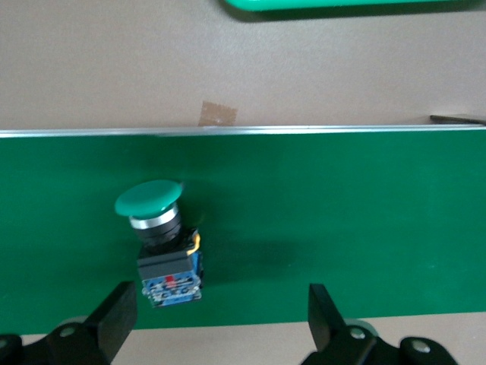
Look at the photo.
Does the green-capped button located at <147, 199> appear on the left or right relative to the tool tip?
left
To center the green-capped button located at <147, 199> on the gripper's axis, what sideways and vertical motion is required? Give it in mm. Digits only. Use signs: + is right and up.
(-46, 49)
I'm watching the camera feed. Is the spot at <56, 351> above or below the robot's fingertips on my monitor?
below
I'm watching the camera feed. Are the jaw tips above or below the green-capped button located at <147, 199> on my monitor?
below
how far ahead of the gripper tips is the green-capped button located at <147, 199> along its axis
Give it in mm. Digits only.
13
